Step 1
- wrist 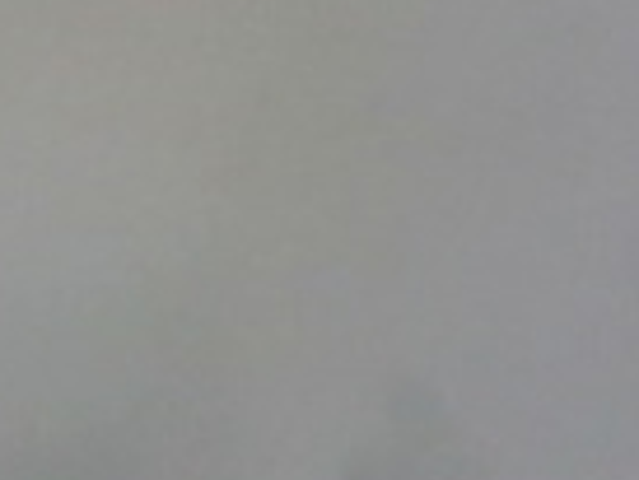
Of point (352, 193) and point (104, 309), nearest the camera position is point (104, 309).
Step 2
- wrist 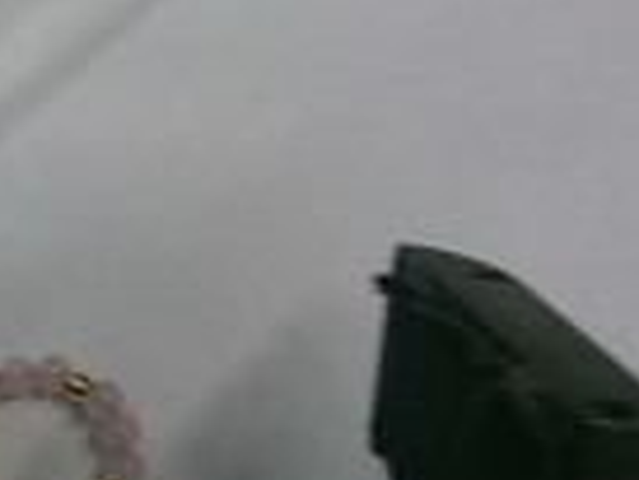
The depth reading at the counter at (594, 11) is 173 mm.
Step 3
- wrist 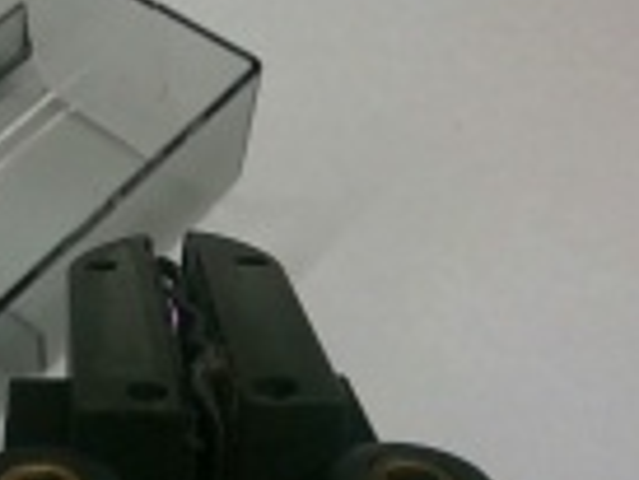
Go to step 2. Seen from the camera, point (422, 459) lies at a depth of 95 mm.
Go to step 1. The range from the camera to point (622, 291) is 207 mm.
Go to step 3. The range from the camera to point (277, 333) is 92 mm.
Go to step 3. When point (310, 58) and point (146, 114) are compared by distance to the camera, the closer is point (146, 114).
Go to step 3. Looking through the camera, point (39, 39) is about 223 mm away.
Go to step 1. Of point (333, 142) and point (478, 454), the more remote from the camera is point (333, 142).
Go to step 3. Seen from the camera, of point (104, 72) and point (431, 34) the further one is point (431, 34).
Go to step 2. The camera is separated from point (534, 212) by 151 mm.
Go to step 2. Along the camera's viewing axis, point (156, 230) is 139 mm out.
